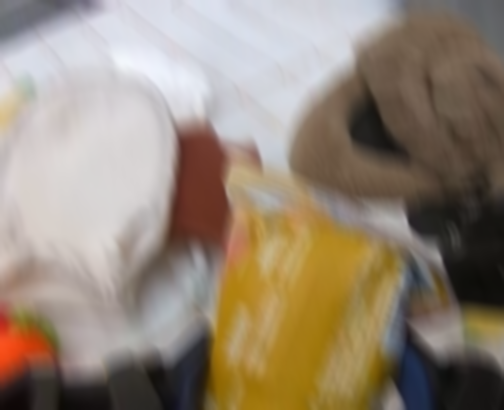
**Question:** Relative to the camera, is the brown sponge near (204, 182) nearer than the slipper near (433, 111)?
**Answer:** Nope

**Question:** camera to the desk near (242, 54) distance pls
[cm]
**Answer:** About 40.7 cm

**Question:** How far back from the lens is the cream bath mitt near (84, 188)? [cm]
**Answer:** About 26.7 cm

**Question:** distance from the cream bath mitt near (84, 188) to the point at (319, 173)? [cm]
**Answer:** About 14.8 cm

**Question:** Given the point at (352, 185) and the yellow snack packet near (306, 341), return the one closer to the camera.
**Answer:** The yellow snack packet near (306, 341)

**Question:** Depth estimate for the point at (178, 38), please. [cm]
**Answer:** About 42.2 cm

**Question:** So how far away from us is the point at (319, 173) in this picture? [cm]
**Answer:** About 19.1 cm

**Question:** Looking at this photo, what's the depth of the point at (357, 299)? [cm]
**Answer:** About 11.2 cm

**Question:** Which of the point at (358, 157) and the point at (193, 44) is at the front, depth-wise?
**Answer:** The point at (358, 157)

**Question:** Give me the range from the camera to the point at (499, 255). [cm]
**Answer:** About 10.6 cm

